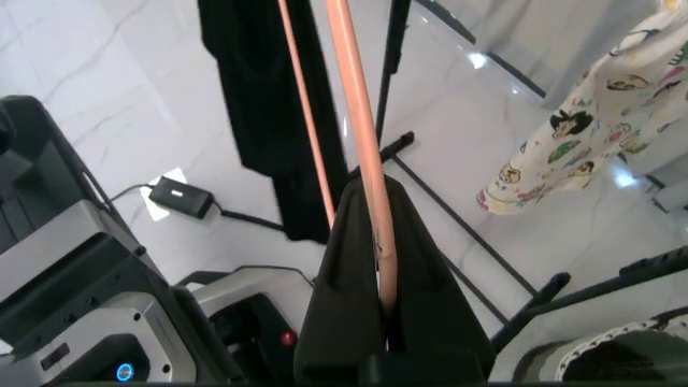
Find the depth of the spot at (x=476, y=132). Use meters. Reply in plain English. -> It's roughly 1.4 metres from the lens.
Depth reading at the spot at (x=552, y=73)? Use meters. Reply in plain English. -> Roughly 1.4 metres from the viewpoint.
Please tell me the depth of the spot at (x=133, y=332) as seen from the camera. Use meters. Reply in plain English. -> That's 0.3 metres.
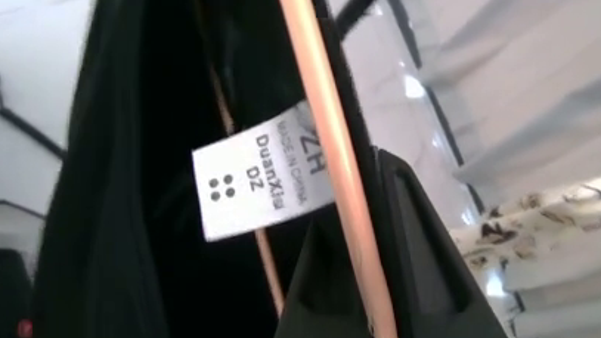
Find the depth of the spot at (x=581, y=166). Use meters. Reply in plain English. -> It's roughly 1.4 metres from the lens.
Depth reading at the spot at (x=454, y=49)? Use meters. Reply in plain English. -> Roughly 1.7 metres from the viewpoint.
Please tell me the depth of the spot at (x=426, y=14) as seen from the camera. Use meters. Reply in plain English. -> That's 1.8 metres.
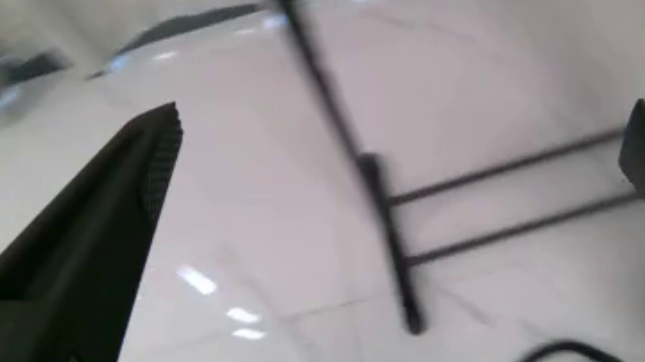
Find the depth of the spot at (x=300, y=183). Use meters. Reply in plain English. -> It's roughly 1.3 metres from the lens.
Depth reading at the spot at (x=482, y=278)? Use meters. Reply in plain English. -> Roughly 1.1 metres from the viewpoint.
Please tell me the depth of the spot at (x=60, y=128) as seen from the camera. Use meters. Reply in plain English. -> That's 1.6 metres.
